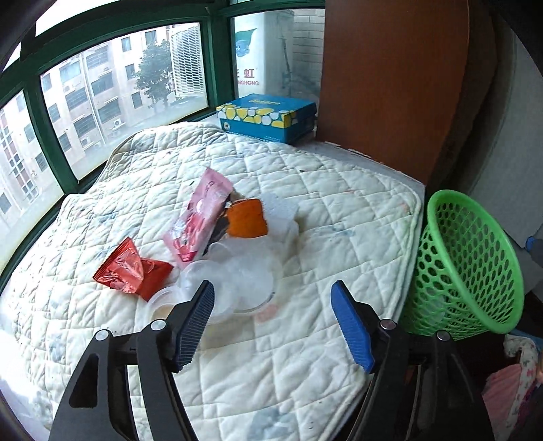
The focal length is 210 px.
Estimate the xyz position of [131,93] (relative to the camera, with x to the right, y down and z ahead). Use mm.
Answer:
(-429, -424, 429)

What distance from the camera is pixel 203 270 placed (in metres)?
0.20

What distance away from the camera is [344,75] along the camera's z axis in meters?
0.33

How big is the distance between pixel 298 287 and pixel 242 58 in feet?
3.41

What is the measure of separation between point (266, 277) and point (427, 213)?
0.794 ft

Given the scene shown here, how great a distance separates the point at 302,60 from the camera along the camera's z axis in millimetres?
838

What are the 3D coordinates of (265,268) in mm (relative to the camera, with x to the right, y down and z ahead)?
(-7, 46, 256)

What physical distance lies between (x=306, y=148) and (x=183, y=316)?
46.5 centimetres

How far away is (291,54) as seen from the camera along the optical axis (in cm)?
77.5

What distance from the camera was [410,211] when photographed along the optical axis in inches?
12.13

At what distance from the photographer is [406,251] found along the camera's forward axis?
0.26m

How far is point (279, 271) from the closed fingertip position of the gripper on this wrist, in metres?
0.12

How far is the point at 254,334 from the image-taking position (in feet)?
0.67

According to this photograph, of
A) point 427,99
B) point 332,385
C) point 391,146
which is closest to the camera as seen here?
point 332,385

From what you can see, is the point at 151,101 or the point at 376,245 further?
the point at 151,101

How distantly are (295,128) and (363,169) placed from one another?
183 millimetres

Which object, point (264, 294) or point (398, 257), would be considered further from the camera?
point (398, 257)

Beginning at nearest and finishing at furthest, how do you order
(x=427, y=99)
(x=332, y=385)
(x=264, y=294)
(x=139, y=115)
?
(x=332, y=385)
(x=264, y=294)
(x=427, y=99)
(x=139, y=115)

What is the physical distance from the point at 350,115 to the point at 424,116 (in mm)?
170

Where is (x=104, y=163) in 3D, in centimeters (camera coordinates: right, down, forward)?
(-51.5, -21.1, 46.8)

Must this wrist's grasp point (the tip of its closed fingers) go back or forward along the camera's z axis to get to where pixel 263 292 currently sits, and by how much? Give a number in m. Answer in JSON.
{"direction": "forward", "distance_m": 0.104}

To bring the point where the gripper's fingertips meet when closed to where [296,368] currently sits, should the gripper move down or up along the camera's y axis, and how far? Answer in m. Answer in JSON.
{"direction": "down", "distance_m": 0.102}

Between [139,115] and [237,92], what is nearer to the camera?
[139,115]

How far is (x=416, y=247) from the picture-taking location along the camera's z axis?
0.27m

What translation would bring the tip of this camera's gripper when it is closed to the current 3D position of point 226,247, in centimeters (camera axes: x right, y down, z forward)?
(-4.7, -1.7, 9.2)

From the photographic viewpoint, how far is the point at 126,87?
0.40 meters

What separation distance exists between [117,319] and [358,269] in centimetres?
32.5
